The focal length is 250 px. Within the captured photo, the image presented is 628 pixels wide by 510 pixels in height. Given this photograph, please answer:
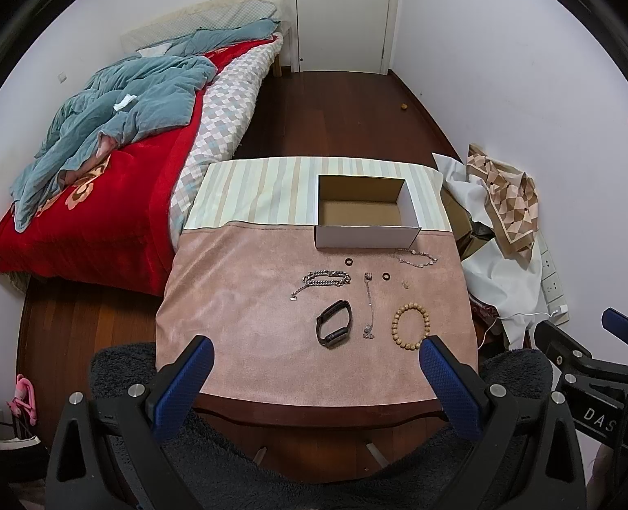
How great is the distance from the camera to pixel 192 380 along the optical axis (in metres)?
0.084

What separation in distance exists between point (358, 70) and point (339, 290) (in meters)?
2.432

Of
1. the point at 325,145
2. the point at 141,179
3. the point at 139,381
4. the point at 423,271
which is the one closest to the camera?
the point at 139,381

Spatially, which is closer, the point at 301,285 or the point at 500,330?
the point at 301,285

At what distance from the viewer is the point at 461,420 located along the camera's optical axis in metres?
0.064

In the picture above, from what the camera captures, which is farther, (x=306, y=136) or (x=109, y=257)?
(x=306, y=136)

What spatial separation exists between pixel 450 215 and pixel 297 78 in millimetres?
1866

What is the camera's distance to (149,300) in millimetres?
852

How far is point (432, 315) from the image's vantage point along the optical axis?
391 millimetres

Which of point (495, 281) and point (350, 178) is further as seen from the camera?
point (495, 281)

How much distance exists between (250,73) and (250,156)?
0.466 m

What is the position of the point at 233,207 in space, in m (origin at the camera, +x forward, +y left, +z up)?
(0.506, 0.170, 0.101)

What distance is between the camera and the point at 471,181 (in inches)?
33.59

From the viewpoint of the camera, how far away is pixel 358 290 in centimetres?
41.5

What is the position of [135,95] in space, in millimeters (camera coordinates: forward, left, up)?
(637, 693, 631)

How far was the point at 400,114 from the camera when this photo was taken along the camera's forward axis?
1515 millimetres

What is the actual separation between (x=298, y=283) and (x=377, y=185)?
0.803 ft

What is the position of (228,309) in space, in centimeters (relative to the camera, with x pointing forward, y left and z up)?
(39.8, 14.3, -9.1)

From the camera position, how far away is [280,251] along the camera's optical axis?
45.3cm

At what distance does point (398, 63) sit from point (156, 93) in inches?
80.79

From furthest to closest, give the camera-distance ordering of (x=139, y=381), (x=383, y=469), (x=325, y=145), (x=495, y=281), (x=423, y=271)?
1. (x=325, y=145)
2. (x=495, y=281)
3. (x=423, y=271)
4. (x=139, y=381)
5. (x=383, y=469)

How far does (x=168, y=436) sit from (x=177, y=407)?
1.2 cm

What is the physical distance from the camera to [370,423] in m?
0.309
